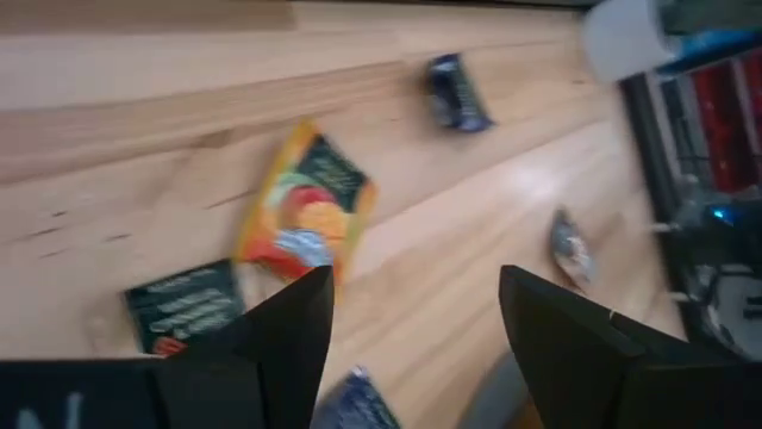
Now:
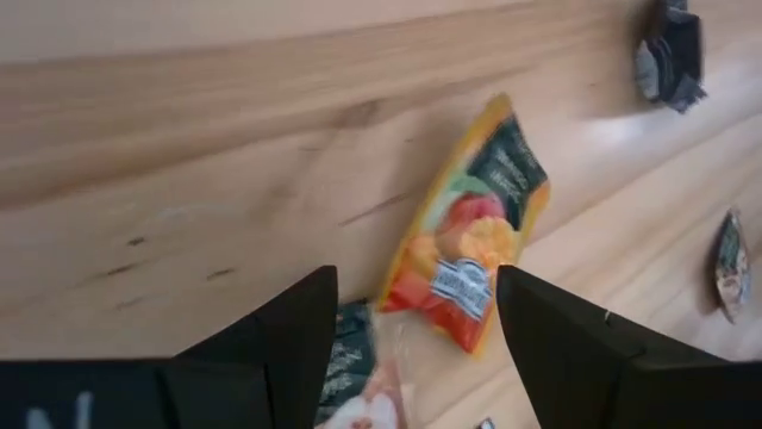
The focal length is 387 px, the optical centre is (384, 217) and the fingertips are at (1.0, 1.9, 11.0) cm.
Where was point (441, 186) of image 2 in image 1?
[274, 180]
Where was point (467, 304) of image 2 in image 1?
[311, 258]
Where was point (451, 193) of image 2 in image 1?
[284, 185]
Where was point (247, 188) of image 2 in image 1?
[136, 184]
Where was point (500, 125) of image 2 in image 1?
[313, 139]
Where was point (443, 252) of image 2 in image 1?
[283, 223]
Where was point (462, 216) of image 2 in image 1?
[296, 200]
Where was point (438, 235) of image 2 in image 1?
[278, 212]
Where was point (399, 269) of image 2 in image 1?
[250, 235]
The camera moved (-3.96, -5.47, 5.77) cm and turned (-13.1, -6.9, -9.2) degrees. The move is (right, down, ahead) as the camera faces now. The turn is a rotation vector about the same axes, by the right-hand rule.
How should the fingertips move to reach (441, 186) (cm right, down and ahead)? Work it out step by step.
Same point in image 1: (274, 180)
Lens distortion: small
Without the rotation = (274, 180) rotated by (13.1, 6.9, 9.2) degrees = (333, 75)
Disparity in y = 75 - 186 = -111 px
Pixels from centre = 75 - 217 = -142 px
Depth = (focal length * move down - pixels from centre * move ahead) / disparity = (387 * (-5.47) - (-142) * 5.77) / (-111) = (-2116.89 - (-819.34)) / (-111) = -1297.55 / (-111) = 11.7 cm
Right of the camera = (x - centre x) * depth / focal length = (441 - 384) * 11.7 / 387 = 1.7 cm
Down from the camera = (y - centre y) * depth / focal length = (186 - 217) * 11.7 / 387 = -0.9 cm
From the fingertips = (right, down, depth) - fingertips = (1.7, -0.9, 11.7) - (1.0, 1.9, 11.0) = (0.7, -2.8, 0.7) cm
Would the fingertips close on that exact spot? no
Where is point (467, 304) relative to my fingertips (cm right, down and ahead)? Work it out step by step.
Same point in image 1: (311, 258)
Lens distortion: small
Without the rotation = (311, 258) rotated by (13.1, 6.9, 9.2) degrees = (360, 161)
Disparity in y = 161 - 304 = -143 px
Pixels from centre = 161 - 217 = -56 px
Depth = (focal length * move down - pixels from centre * move ahead) / disparity = (387 * (-5.47) - (-56) * 5.77) / (-143) = (-2116.89 - (-323.12)) / (-143) = -1793.77 / (-143) = 12.5 cm
Right of the camera = (x - centre x) * depth / focal length = (467 - 384) * 12.5 / 387 = 2.7 cm
Down from the camera = (y - centre y) * depth / focal length = (304 - 217) * 12.5 / 387 = 2.8 cm
From the fingertips = (right, down, depth) - fingertips = (2.7, 2.8, 12.5) - (1.0, 1.9, 11.0) = (1.7, 0.9, 1.5) cm
Would the fingertips close on that exact spot? maybe
